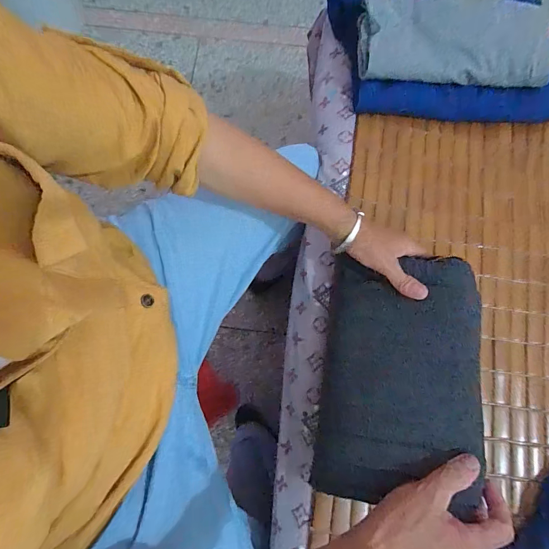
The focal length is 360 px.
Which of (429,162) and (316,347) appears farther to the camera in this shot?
(429,162)

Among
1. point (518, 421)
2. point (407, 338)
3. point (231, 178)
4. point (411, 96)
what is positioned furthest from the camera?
point (411, 96)

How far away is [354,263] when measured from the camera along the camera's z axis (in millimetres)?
467

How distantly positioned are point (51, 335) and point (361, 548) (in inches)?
11.38

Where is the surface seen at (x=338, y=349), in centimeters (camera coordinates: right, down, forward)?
(8.1, 9.5, 45.5)

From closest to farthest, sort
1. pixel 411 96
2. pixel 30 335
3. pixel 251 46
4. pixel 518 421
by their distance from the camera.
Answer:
pixel 30 335
pixel 518 421
pixel 411 96
pixel 251 46

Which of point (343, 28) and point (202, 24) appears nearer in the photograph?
point (343, 28)

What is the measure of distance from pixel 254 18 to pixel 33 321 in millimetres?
1297

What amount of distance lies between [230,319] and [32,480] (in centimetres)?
72.6

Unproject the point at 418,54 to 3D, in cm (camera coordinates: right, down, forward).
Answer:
(20.1, -30.7, 49.2)

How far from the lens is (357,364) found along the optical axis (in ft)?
1.43

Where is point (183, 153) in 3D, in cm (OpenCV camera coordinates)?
(-7.8, -10.4, 30.7)

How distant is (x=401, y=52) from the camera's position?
49.3 cm

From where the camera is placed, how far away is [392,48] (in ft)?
1.62

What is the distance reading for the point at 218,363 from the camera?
2.963 feet

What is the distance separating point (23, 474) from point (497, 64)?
643 mm

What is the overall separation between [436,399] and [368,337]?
3.88 inches

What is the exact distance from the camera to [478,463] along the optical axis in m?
0.33

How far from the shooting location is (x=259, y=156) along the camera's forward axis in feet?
1.11

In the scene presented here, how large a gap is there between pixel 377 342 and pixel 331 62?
0.43 metres

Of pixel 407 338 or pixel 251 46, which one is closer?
pixel 407 338

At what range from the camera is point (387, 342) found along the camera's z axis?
0.42 metres

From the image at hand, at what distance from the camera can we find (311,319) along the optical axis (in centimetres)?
48.0
